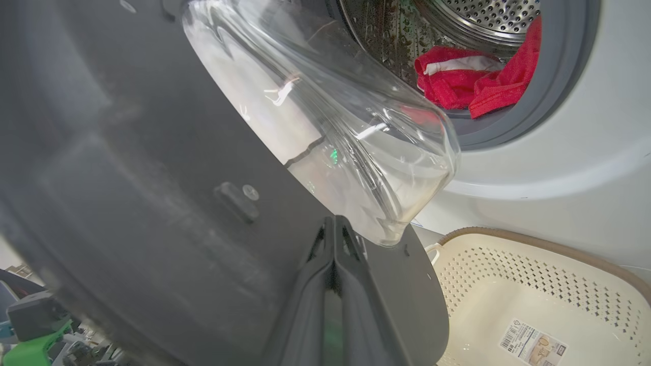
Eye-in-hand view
the point at [483, 275] depth - 18.7 inches.
viewer distance to the point at [498, 104] - 11.6 inches.
the point at [575, 179] / the point at [498, 104] distance - 4.5 inches.
